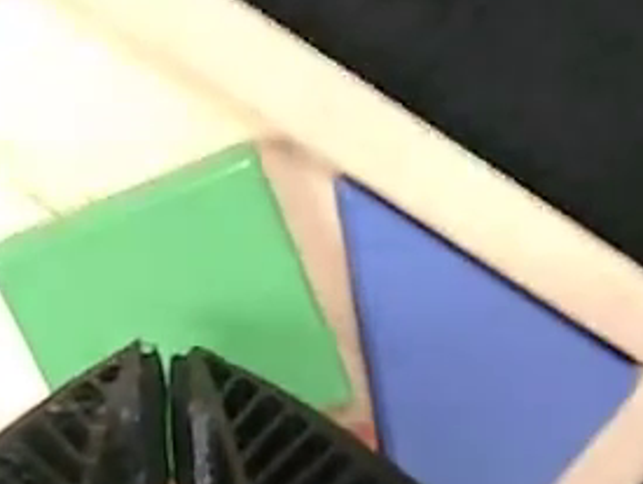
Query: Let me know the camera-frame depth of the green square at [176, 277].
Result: 13.2 centimeters
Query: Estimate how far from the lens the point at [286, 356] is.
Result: 13.6 centimeters
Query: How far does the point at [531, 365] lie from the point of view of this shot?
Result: 14.1 centimeters
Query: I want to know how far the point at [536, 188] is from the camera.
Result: 14.3 centimeters
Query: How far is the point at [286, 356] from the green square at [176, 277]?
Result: 1.8 centimeters
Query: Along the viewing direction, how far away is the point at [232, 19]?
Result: 12.5 centimeters
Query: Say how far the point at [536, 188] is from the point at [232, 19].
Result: 4.7 centimeters
